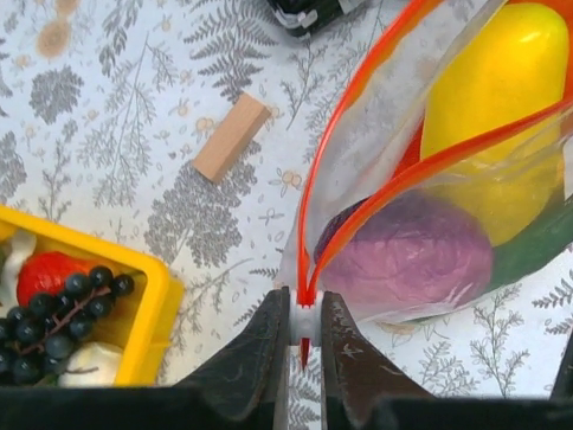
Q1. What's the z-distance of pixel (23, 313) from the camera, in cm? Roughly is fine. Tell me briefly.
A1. The range from the camera to pixel (23, 313) is 38 centimetres.

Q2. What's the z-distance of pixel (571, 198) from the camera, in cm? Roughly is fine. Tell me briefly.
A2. The range from the camera to pixel (571, 198) is 19 centimetres.

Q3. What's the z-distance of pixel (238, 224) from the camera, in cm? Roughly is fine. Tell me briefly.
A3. The range from the camera to pixel (238, 224) is 42 centimetres.

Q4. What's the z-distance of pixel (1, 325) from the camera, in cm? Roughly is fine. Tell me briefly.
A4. The range from the camera to pixel (1, 325) is 36 centimetres.

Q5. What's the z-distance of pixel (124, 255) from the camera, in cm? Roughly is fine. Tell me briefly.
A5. The range from the camera to pixel (124, 255) is 37 centimetres.

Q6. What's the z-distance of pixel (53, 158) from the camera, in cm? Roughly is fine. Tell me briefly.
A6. The range from the camera to pixel (53, 158) is 50 centimetres.

